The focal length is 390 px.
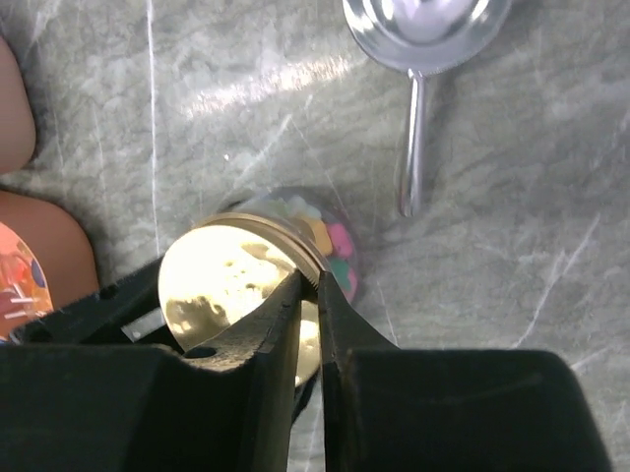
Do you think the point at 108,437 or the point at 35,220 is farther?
the point at 35,220

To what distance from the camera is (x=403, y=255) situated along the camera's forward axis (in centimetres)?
20.7

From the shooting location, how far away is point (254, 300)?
0.164m

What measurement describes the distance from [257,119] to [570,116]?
0.145 metres

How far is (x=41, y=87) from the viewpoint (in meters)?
0.239

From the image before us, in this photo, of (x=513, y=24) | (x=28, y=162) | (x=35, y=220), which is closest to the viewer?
(x=513, y=24)

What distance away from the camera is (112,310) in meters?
0.187

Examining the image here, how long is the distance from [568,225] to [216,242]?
158 millimetres

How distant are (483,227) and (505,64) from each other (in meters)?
0.074

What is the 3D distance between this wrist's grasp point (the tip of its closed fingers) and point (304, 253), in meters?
0.014

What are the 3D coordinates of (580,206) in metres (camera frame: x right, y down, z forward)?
(0.116, -0.013, 0.172)

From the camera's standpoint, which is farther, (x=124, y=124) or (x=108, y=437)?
(x=124, y=124)

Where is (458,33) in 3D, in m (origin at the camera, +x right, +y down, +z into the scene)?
(0.051, -0.075, 0.144)

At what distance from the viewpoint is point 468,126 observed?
0.573 ft

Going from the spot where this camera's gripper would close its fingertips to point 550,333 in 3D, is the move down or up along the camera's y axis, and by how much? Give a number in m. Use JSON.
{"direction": "down", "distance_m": 0.033}

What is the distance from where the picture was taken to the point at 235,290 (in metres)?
0.164

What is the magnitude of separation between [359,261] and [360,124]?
7.4 cm

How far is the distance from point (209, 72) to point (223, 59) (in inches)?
0.44

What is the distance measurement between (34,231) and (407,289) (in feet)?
0.756

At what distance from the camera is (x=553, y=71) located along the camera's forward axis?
0.515 feet

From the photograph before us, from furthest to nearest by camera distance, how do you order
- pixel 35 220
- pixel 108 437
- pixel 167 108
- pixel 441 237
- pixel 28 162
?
pixel 28 162
pixel 35 220
pixel 167 108
pixel 441 237
pixel 108 437

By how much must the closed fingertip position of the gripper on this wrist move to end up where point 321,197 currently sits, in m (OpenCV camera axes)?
(0.005, -0.038, 0.060)

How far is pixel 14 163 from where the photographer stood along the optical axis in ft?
0.812

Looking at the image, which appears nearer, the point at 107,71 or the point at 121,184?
the point at 107,71

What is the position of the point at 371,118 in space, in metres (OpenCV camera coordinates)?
(0.024, -0.055, 0.186)

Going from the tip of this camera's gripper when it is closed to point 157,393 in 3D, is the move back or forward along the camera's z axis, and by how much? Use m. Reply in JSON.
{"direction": "back", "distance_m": 0.108}

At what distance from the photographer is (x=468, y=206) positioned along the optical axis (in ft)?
0.615
